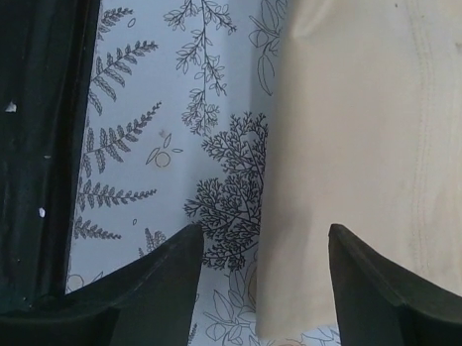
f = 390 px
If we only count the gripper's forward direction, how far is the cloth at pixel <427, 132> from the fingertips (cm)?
7.3 centimetres
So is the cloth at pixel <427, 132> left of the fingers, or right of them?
right
